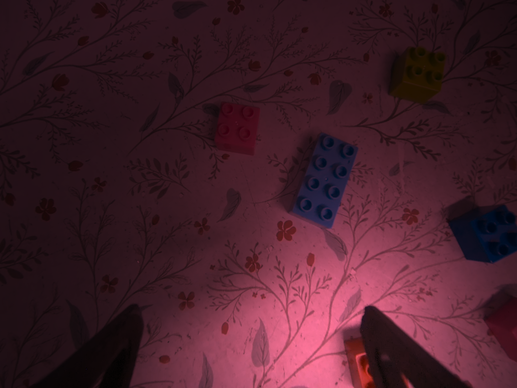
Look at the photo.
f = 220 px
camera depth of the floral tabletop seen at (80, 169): 181 mm
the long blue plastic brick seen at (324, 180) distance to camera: 164 mm
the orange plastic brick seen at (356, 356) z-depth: 150 mm
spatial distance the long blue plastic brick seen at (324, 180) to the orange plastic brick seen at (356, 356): 117 mm
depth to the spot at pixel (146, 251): 173 mm
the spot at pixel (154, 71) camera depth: 195 mm
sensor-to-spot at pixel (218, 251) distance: 175 mm
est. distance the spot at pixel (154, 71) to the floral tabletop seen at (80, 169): 103 mm
